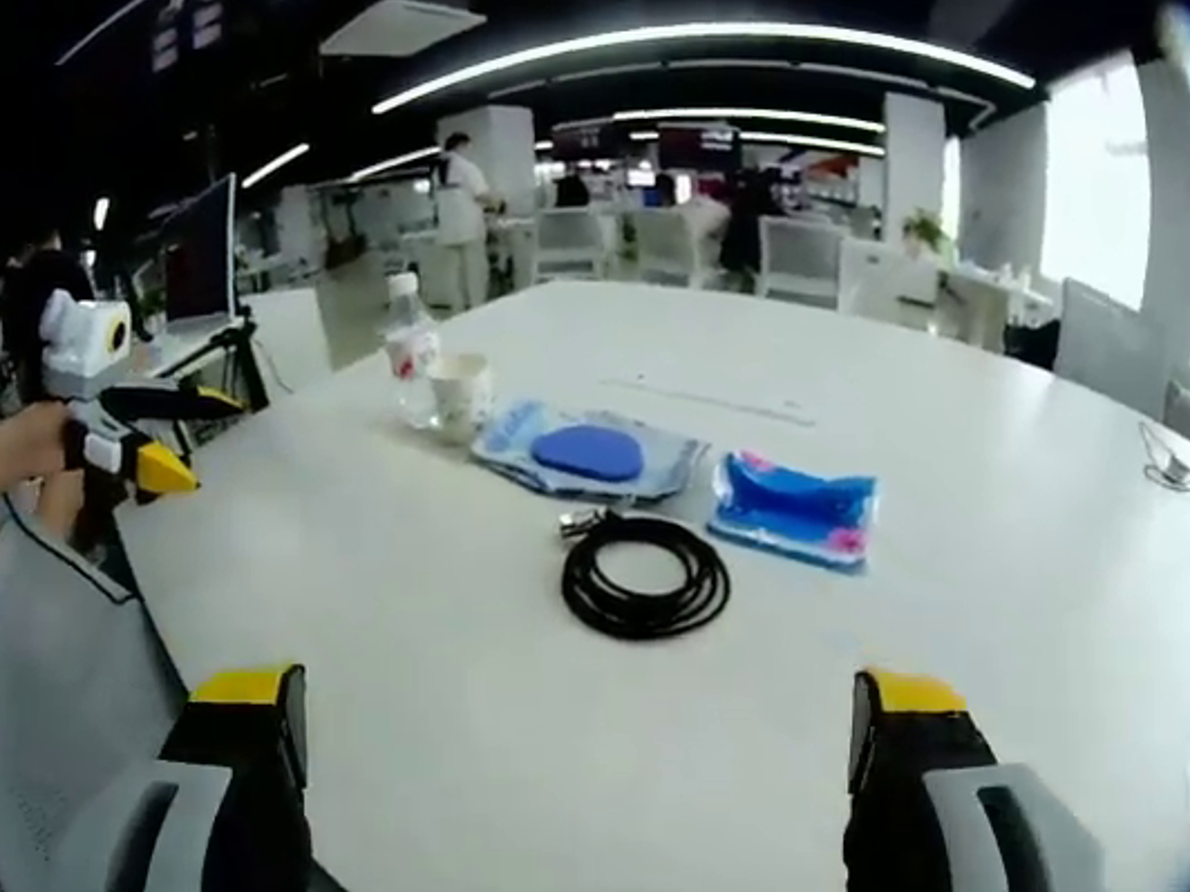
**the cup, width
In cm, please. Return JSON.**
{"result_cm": 5.7}

